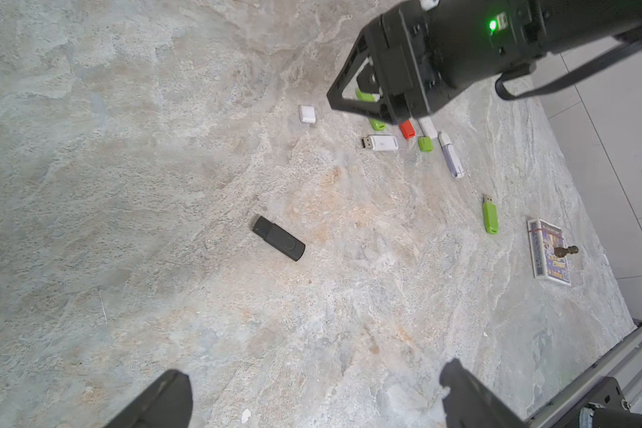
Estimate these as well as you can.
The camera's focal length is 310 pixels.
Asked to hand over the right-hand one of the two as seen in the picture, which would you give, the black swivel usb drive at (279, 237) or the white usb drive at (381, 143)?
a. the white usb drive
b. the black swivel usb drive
a.

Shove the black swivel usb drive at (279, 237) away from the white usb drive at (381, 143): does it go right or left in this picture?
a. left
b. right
a.

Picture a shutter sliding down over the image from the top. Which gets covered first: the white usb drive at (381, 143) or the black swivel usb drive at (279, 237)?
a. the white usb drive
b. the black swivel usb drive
a.

